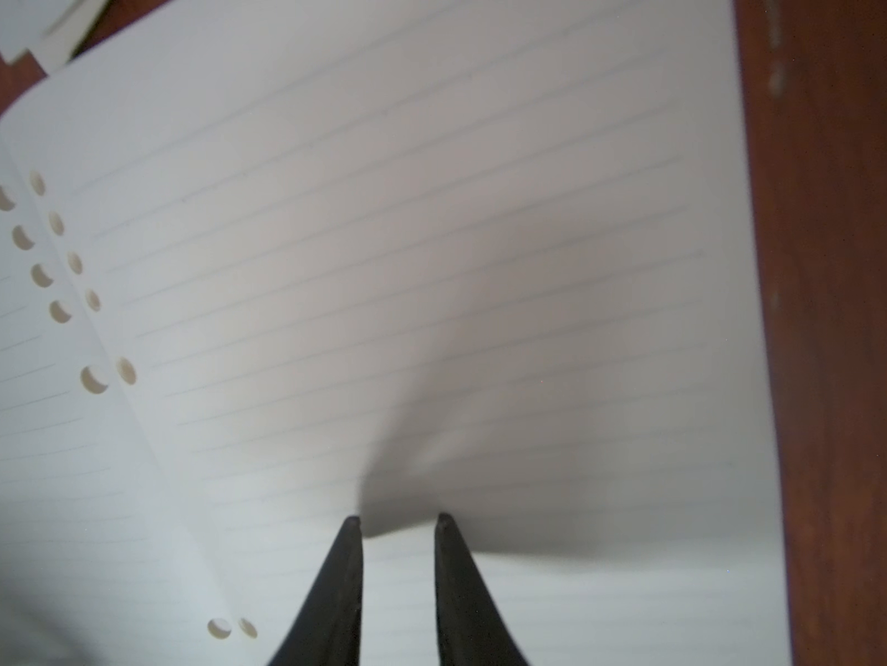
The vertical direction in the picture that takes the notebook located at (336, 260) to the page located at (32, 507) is down.
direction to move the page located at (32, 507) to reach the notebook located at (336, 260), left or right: right
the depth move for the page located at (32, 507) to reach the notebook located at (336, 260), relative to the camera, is closer
